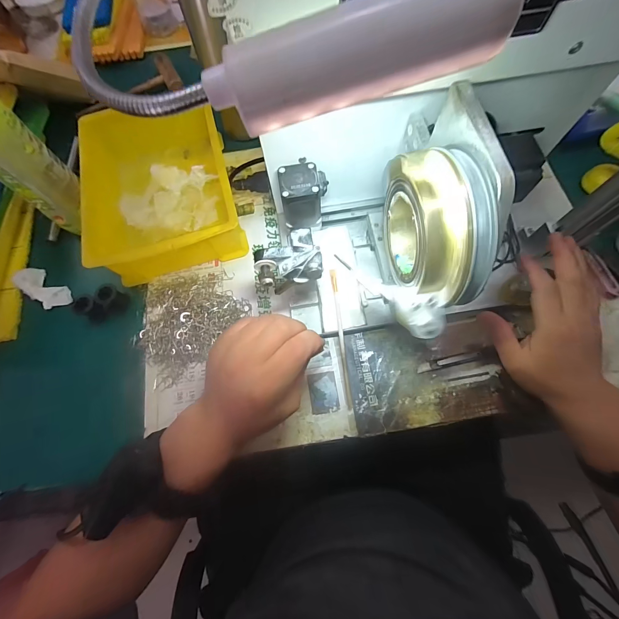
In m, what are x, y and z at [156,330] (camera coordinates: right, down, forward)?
(-0.190, 0.026, 0.376)

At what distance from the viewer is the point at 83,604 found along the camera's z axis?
25.3 centimetres

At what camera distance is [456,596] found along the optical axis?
0.885 feet

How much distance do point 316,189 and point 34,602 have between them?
43.5cm

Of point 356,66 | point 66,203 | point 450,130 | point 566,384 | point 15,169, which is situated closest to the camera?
point 356,66

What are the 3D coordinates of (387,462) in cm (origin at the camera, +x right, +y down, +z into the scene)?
(13.1, 25.9, 51.1)

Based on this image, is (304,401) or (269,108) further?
(304,401)

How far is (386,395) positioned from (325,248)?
0.19 m

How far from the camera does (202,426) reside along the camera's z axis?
261 millimetres

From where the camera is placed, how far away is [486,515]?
46.1cm

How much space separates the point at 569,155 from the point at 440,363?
0.37m

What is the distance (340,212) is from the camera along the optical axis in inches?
15.97

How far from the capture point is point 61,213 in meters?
0.39

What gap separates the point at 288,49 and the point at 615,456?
1.317 ft

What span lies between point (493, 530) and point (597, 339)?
335 millimetres

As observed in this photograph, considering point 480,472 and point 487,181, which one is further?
point 480,472

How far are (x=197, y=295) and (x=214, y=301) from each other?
0.02 m

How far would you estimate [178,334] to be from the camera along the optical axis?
14.52 inches

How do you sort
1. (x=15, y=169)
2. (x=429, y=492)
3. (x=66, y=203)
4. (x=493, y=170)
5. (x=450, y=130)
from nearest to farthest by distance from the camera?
(x=493, y=170), (x=450, y=130), (x=15, y=169), (x=66, y=203), (x=429, y=492)

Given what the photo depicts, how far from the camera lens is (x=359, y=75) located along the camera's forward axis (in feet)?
0.29

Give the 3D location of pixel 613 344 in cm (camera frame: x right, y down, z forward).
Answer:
(34.0, 3.9, 33.8)

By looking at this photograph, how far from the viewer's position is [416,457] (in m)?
0.50

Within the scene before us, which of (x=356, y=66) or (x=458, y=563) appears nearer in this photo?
(x=356, y=66)
